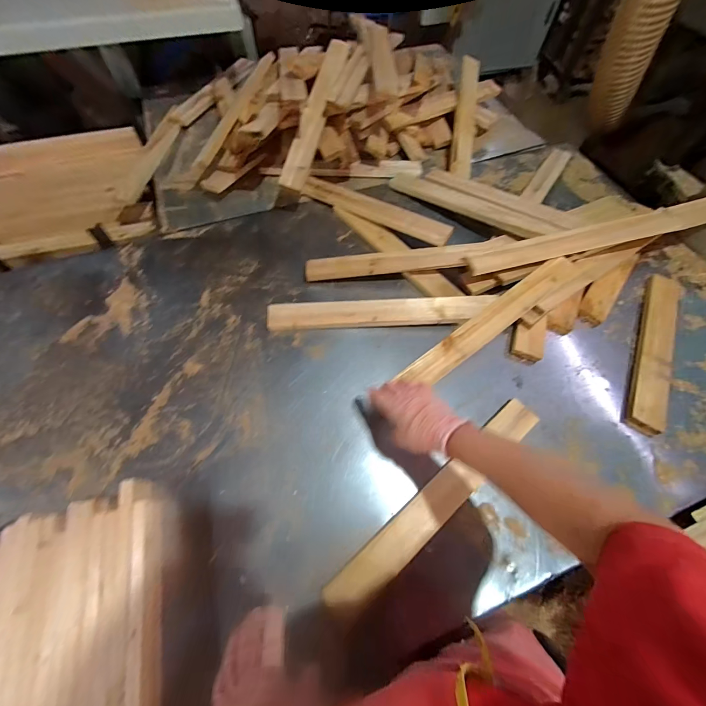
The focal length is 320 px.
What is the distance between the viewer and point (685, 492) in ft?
2.04

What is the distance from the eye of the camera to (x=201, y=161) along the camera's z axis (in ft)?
2.83

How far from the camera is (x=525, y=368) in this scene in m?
0.71

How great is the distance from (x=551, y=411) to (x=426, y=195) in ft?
2.17

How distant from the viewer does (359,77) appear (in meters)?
0.95

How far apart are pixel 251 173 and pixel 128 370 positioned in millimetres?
682

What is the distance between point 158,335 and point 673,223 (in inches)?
49.43

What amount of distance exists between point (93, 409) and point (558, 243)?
1.08 metres

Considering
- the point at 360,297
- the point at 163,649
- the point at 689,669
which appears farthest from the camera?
the point at 360,297

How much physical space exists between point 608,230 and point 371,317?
25.19 inches

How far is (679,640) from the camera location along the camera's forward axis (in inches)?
7.03

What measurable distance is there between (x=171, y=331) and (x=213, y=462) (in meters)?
0.32

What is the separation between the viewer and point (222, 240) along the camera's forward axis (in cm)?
84.9

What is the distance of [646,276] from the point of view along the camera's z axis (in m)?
0.83

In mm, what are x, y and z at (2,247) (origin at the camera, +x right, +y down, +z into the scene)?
(-956, -289, 859)

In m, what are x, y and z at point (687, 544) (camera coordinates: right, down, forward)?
(0.256, 0.146, 0.242)

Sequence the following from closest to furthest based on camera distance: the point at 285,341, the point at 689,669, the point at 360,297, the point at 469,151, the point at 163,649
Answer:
the point at 689,669
the point at 163,649
the point at 285,341
the point at 360,297
the point at 469,151

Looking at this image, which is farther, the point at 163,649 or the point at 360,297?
the point at 360,297

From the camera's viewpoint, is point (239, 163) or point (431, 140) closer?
point (239, 163)

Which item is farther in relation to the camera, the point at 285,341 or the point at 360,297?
the point at 360,297

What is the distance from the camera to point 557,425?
65.4 cm

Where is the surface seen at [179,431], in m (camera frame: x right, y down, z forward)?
(-0.338, 0.152, 0.617)

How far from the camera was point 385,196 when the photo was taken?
3.173 feet
